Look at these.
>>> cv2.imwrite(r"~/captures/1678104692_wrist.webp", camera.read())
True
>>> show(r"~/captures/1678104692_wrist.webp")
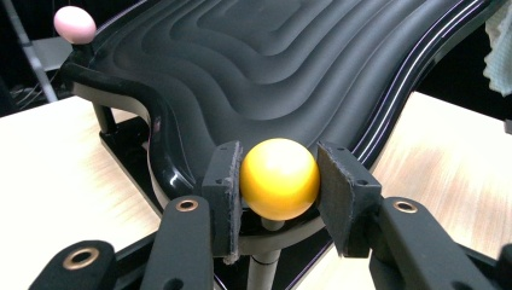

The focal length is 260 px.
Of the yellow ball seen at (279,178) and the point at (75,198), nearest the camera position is the yellow ball seen at (279,178).
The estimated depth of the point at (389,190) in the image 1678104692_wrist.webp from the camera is 28.2 centimeters.
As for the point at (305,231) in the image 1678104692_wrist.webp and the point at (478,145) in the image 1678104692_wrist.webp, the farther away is the point at (478,145) in the image 1678104692_wrist.webp.
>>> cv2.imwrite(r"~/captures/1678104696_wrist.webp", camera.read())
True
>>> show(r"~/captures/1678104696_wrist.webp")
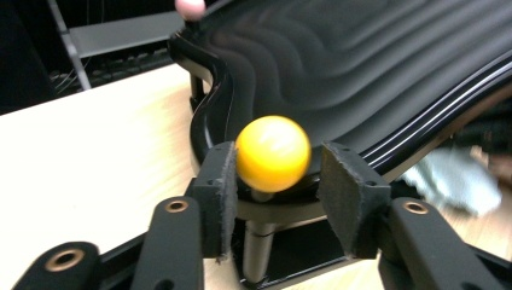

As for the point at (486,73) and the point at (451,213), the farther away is the point at (451,213).
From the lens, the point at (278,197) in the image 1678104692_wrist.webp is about 8.7 centimeters away.
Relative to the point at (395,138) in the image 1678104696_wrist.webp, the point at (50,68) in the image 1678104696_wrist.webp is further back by 111.7 centimeters.
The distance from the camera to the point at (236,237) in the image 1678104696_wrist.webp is 21.8 centimeters.
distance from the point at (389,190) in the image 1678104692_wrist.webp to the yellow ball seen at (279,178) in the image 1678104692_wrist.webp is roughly 24.0 centimeters
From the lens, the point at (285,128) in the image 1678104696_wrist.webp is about 10.4 centimeters away.
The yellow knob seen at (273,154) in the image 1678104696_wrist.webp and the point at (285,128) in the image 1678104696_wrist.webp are 1.4 centimeters apart.
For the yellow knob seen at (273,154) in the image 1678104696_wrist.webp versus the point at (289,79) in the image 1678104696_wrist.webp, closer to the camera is the yellow knob seen at (273,154) in the image 1678104696_wrist.webp.
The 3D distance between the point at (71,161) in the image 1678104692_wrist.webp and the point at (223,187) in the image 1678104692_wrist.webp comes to 28.4 centimeters.
